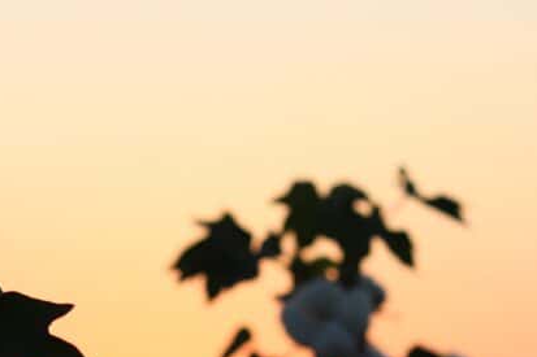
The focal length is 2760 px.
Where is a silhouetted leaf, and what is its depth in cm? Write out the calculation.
Location: (220, 257)
Edges: (182, 279), (250, 235)
Apparent size = sqrt((250 - 182)^2 + (279 - 235)^2) = 81 px
Real size: about 5.0 cm
Depth = focal length * real size / apparent size = 2760 * 5.0 / 81 = 170.4 cm
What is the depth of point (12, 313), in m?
1.11
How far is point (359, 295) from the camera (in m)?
1.74
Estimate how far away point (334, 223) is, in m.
1.73
